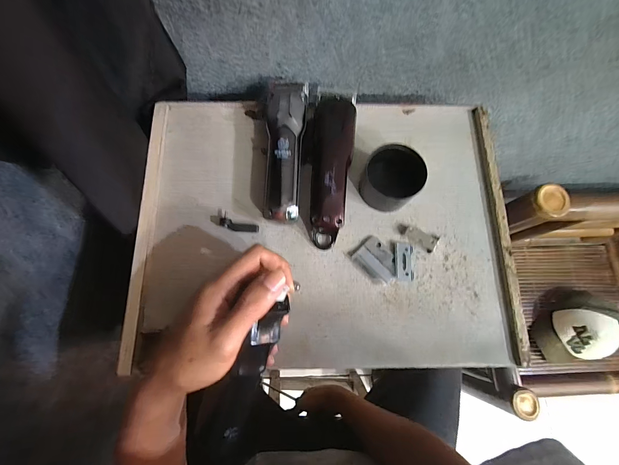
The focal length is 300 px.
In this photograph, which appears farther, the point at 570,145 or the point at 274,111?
the point at 570,145

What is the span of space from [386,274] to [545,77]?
330 millimetres

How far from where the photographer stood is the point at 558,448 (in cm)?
34.0

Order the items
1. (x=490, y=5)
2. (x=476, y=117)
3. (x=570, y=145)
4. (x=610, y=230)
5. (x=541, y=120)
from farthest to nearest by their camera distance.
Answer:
(x=610, y=230) > (x=570, y=145) > (x=541, y=120) > (x=476, y=117) > (x=490, y=5)

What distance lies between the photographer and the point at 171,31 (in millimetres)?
309

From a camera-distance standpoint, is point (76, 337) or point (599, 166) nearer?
point (76, 337)

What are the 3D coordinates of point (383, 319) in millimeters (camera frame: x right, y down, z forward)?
(77, 90, 308)

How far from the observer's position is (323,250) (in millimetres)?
323

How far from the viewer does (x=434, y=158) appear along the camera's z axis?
352 mm

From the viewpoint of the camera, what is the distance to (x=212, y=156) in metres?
0.347

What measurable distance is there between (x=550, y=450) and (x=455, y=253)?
0.255 meters

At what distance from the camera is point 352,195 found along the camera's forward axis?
1.109 ft

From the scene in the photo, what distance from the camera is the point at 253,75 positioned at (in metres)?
0.369

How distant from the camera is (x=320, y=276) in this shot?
1.039ft

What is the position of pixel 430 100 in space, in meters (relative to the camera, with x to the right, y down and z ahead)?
(0.170, -0.186, 0.416)

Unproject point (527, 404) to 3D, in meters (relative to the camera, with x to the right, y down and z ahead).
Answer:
(0.501, 0.395, 0.679)

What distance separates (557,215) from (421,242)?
46.4cm

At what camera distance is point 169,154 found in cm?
34.0

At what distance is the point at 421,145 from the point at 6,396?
50.8 centimetres

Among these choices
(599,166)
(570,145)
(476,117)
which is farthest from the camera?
(599,166)

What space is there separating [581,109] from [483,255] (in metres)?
0.314

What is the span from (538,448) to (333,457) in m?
0.297
